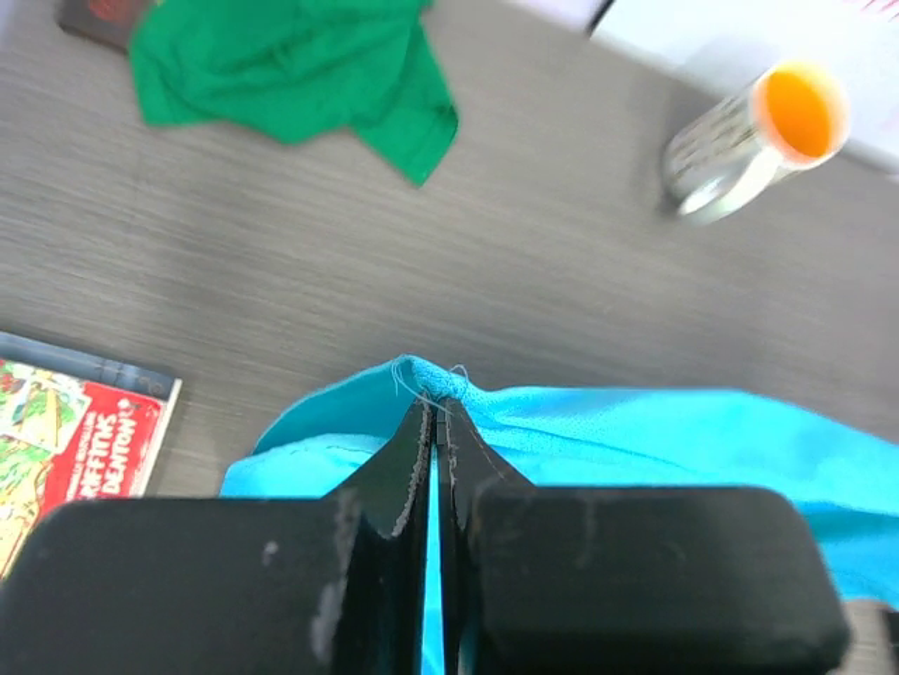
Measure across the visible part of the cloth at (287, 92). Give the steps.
Actual span ≈ 24.3 cm
Edges: (136, 92), (448, 92)
Span in pixels = 448 − 136 = 312 px
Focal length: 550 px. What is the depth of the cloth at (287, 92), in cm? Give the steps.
Distance from the camera = focal length × actual span ÷ span in pixels = 550 × 24.3 ÷ 312 = 42.8 cm
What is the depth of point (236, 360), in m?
0.417
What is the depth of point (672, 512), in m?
0.033
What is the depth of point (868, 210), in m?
0.616
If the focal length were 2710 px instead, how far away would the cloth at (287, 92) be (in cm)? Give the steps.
Distance from the camera = focal length × actual span ÷ span in pixels = 2710 × 24.3 ÷ 312 = 211.1 cm
